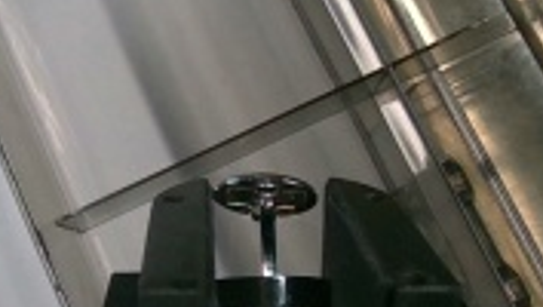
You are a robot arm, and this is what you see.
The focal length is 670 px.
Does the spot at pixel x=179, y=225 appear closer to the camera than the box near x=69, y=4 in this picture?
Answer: yes
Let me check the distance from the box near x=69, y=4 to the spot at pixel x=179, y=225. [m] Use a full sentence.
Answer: Going straight from the box near x=69, y=4 to the spot at pixel x=179, y=225 covers 0.144 m.
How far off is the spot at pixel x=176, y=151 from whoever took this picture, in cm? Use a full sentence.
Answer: The distance from the camera to the spot at pixel x=176, y=151 is 20.3 cm.
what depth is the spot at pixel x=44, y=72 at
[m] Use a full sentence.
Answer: Looking through the camera, the spot at pixel x=44, y=72 is about 0.206 m away.
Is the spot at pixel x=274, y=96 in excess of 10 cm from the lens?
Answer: yes
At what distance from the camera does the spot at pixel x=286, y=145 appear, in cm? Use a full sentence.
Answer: The spot at pixel x=286, y=145 has a depth from the camera of 20.5 cm.
